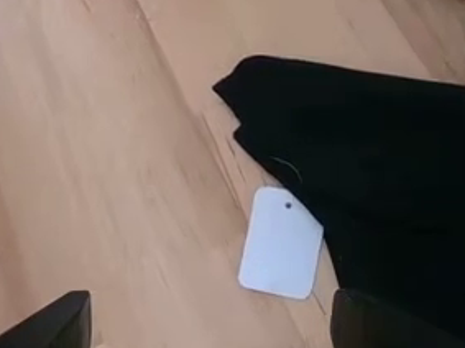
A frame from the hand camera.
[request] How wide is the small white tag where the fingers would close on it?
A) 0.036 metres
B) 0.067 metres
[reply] A
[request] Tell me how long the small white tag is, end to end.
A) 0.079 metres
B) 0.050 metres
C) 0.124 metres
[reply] B
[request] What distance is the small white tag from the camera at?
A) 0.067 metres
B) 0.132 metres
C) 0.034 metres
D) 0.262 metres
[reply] D
